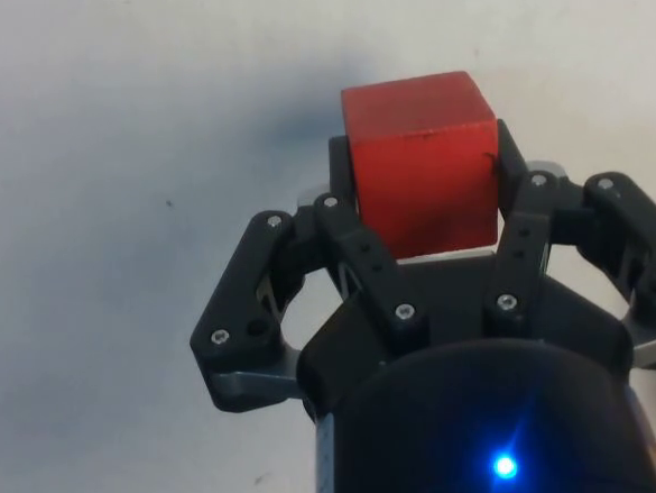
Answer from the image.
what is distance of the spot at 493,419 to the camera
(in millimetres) 107 millimetres
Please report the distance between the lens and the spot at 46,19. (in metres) 0.292 metres
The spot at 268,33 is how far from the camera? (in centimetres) 30.3 centimetres
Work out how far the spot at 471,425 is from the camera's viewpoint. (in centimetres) 10.7 centimetres
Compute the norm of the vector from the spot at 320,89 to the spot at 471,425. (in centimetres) 23.7 centimetres
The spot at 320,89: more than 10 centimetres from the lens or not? Yes
